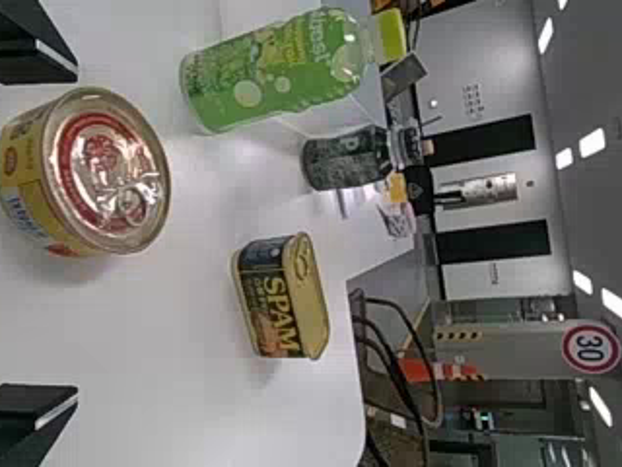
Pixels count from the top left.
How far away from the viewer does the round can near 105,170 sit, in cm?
About 17.9 centimetres
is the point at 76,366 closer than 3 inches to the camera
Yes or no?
No
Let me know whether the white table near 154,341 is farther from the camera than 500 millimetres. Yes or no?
No
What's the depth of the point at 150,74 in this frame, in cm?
About 26.5 centimetres
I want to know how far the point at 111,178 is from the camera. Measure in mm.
About 181 millimetres
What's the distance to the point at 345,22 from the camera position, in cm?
About 26.5 centimetres
